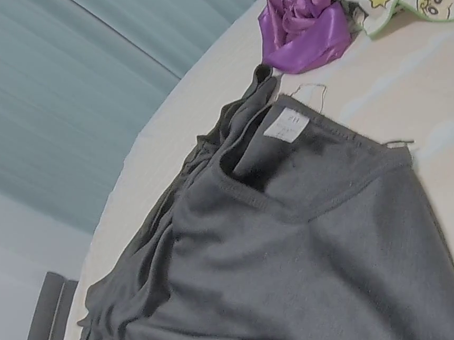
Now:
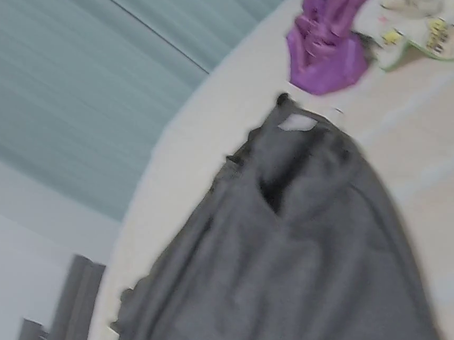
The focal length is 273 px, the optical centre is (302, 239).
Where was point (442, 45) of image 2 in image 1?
[435, 6]
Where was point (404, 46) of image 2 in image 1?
[393, 8]
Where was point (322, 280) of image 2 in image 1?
[315, 276]
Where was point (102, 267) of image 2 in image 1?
[75, 283]
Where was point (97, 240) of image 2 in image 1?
[71, 255]
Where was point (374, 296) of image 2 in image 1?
[391, 290]
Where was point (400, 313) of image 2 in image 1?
[431, 310]
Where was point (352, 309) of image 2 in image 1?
[362, 311]
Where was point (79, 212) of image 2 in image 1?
[53, 228]
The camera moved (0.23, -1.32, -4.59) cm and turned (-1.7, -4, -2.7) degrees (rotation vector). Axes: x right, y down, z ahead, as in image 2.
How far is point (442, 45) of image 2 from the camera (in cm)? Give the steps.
Same point in image 1: (435, 6)
Lens distortion: too large to triangulate
Depth ≈ 20.2 cm
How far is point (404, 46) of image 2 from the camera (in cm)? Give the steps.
Same point in image 1: (393, 8)
Lens distortion: too large to triangulate
Depth ≈ 21.0 cm
